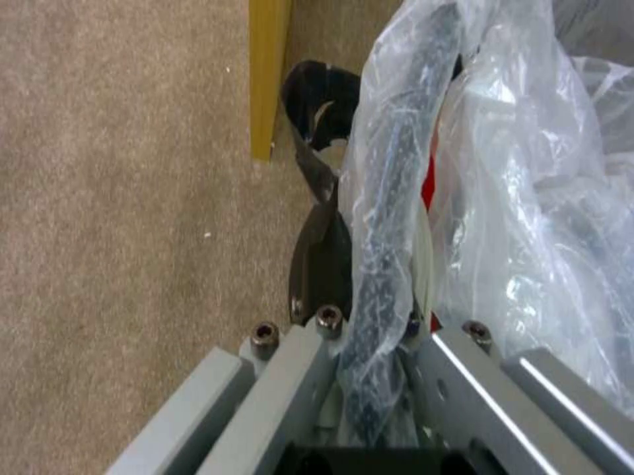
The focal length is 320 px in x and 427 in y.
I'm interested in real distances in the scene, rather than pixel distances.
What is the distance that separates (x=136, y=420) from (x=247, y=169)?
249 millimetres

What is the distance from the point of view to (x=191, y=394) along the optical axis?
7.3cm

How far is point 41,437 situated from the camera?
0.306m

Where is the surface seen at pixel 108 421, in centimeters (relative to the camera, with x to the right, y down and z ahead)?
(-20.6, 13.9, 31.9)

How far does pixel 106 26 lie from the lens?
0.448 metres

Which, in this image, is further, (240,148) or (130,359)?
(240,148)

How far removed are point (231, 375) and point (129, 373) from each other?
32.0 cm

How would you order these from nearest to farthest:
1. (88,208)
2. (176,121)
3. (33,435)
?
(33,435) → (88,208) → (176,121)

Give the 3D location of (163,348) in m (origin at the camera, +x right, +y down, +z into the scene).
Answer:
(-0.164, 0.090, 0.348)

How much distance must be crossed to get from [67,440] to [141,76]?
33.8 centimetres

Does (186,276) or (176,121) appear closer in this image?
(186,276)

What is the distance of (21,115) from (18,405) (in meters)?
0.258

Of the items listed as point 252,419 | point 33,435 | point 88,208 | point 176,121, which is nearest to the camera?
point 252,419

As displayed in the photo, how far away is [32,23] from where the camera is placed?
1.404ft

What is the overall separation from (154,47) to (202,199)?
19.3 cm

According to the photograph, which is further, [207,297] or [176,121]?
[176,121]

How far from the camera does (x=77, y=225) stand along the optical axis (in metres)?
0.367

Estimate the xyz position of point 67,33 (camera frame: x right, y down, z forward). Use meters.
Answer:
(-0.335, -0.208, 0.434)

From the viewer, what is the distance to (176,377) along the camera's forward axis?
0.342 meters

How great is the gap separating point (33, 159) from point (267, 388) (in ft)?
1.490

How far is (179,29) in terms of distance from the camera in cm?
47.0

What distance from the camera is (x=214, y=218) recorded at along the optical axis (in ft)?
1.313

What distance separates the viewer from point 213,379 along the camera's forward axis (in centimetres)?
7.7
